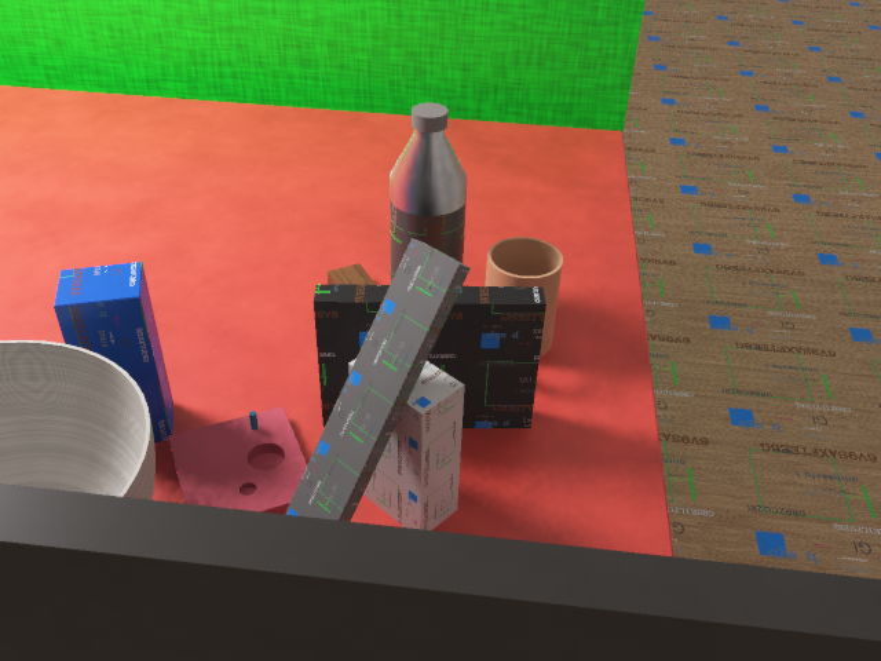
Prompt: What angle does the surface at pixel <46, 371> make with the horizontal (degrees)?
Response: 84°

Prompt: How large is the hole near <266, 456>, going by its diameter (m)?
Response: 0.028 metres

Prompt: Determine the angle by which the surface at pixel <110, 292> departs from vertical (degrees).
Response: 89°

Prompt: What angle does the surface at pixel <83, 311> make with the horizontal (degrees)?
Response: 90°

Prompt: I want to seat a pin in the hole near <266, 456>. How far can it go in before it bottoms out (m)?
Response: 0.011 metres

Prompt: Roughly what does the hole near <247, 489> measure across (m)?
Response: 0.012 metres

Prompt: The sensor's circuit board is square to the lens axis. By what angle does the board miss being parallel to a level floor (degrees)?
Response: 52°

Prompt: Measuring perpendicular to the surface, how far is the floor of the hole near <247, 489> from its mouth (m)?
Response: 0.005 metres

